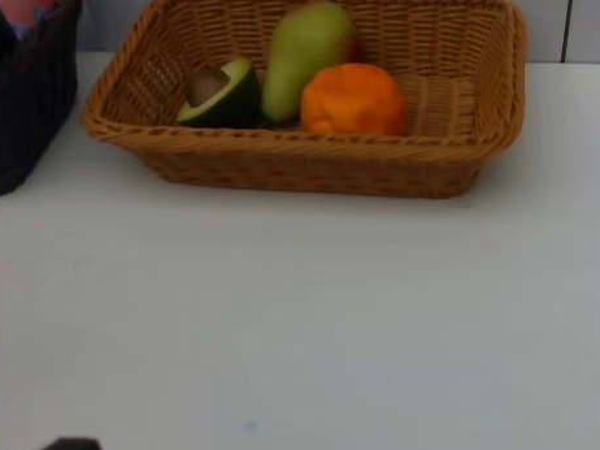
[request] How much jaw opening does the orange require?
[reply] 0.072 metres
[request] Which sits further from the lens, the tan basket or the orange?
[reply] the tan basket
